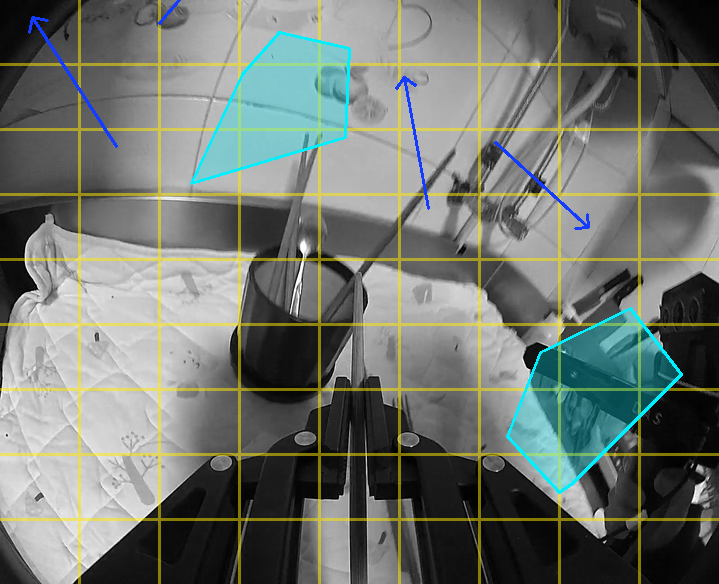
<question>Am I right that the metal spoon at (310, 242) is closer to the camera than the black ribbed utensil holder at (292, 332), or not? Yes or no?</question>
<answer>no</answer>
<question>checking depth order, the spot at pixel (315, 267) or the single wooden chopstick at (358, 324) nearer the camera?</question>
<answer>the single wooden chopstick at (358, 324)</answer>
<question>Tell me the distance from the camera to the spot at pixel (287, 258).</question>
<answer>roughly 245 millimetres</answer>
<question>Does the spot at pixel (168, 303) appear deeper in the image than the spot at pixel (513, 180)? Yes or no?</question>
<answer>no</answer>
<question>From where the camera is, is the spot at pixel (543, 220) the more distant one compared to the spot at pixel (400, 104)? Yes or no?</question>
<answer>yes</answer>
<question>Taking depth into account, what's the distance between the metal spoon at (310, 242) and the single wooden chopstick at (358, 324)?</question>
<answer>roughly 135 millimetres</answer>
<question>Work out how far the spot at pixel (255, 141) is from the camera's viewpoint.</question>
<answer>roughly 244 millimetres</answer>
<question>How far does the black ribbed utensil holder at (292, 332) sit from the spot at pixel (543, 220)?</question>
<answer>roughly 594 millimetres</answer>
